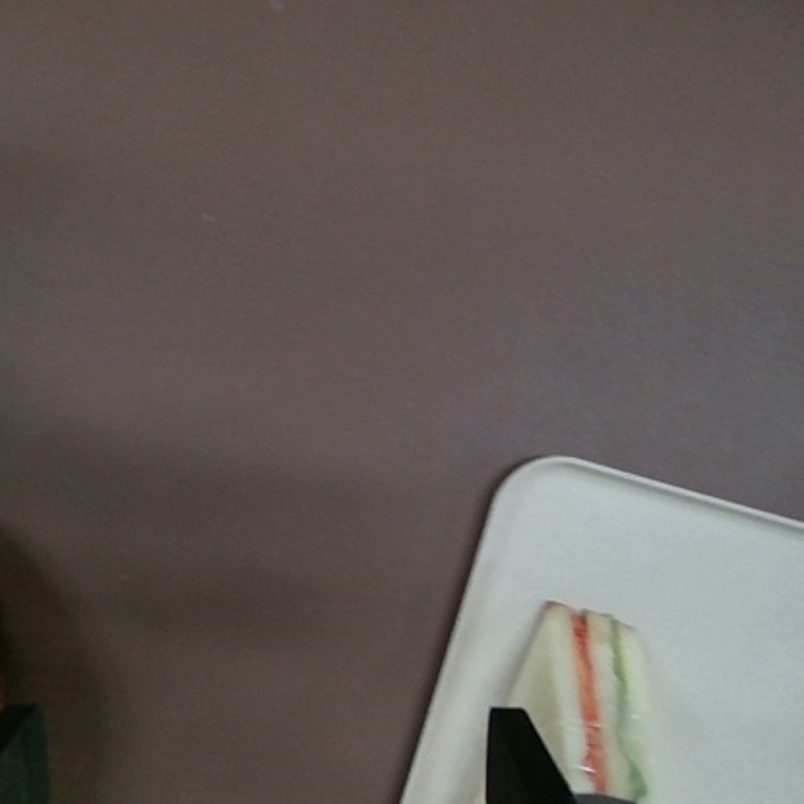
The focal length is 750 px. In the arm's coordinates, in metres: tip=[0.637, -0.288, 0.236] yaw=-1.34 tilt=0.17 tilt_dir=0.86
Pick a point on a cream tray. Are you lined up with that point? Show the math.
Cream tray: pixel (789, 640)
Going straight down, the gripper lands at: (347, 559)
Gap right in the picture ≈ 0.223 m
Gap up in the picture ≈ -0.041 m
Picture right, in the arm's axes = (cos(yaw), sin(yaw)) = (cos(-1.34), sin(-1.34)) = (0.229, -0.973)
Picture up, in the arm's axes = (-sin(yaw), cos(yaw)) = (0.973, 0.229)
Move = gap right × picture right + gap up × picture up = 0.223 × (0.229, -0.973) + (-0.041) × (0.973, 0.229) = (0.011, -0.226) m
Target = tip + move = (0.637, -0.288) + (0.011, -0.226) = (0.648, -0.514) m
Distance to move = √(0.011² + (-0.226)²) = 0.226 m
Lined up (within 0.02 m)? 0.226 ≥ 0.02, so no
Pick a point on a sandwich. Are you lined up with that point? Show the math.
Sandwich: pixel (587, 698)
Going straight down, the gripper lands at: (347, 559)
Gap right in the picture ≈ 0.122 m
Gap up in the picture ≈ -0.070 m
Picture right, in the arm's axes = (cos(yaw), sin(yaw)) = (cos(-1.34), sin(-1.34)) = (0.229, -0.973)
Picture up, in the arm's axes = (-sin(yaw), cos(yaw)) = (0.973, 0.229)
Move = gap right × picture right + gap up × picture up = 0.122 × (0.229, -0.973) + (-0.070) × (0.973, 0.229) = (-0.040, -0.135) m
Target = tip + move = (0.637, -0.288) + (-0.040, -0.135) = (0.597, -0.423) m
Distance to move = √((-0.040)² + (-0.135)²) = 0.141 m
Lined up (within 0.02 m)? 0.141 ≥ 0.02, so no
